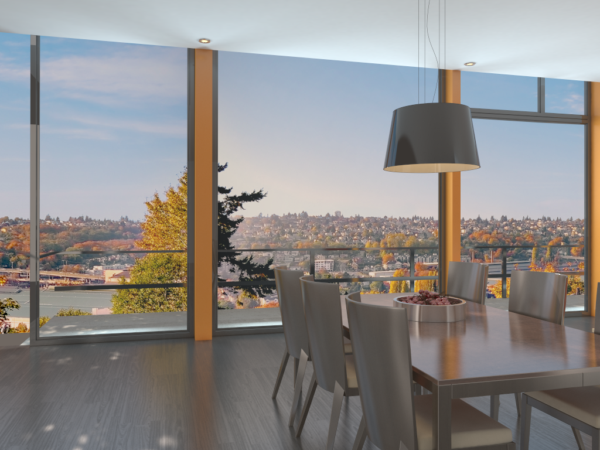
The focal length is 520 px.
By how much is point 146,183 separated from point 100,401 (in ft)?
8.50

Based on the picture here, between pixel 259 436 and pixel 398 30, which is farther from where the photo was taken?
pixel 398 30

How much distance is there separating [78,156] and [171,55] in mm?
1482

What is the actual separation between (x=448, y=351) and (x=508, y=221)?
5013mm

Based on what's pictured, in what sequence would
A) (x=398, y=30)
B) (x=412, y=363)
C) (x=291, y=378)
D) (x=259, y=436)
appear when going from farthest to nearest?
(x=398, y=30), (x=291, y=378), (x=259, y=436), (x=412, y=363)

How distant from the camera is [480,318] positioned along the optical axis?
3067 millimetres

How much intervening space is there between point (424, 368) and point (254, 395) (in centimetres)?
212

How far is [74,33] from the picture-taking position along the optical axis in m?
5.15

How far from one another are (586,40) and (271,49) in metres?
3.26

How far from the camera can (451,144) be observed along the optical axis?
2865 mm

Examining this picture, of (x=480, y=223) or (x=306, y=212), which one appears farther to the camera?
(x=480, y=223)

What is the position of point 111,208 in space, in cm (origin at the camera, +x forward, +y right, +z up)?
(557, -202, 13)

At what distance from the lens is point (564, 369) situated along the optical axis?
201 cm

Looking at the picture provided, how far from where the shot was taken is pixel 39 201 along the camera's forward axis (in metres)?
5.39

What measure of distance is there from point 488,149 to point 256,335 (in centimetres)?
378

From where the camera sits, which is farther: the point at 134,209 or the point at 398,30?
the point at 134,209

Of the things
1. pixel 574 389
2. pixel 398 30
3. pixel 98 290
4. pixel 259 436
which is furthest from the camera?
pixel 98 290

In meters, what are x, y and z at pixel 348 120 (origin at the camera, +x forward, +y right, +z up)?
(6.25, 0.59, 1.20)

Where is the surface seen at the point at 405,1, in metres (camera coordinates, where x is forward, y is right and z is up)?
(4.40, 0.89, 1.85)

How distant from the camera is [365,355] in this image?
2.03 meters

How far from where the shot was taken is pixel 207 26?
4971mm

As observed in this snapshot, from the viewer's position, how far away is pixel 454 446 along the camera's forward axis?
1.97 metres

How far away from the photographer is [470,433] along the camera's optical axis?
6.51 ft
